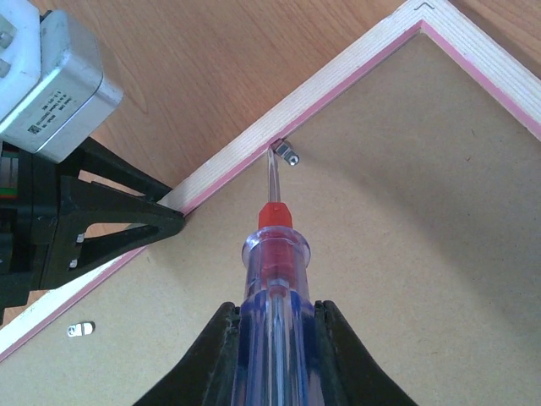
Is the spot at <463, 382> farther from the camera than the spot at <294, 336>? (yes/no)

yes

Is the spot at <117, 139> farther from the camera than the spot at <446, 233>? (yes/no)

yes

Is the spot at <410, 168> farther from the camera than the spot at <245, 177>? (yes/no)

no

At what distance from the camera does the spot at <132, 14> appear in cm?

roughly 27.4 centimetres

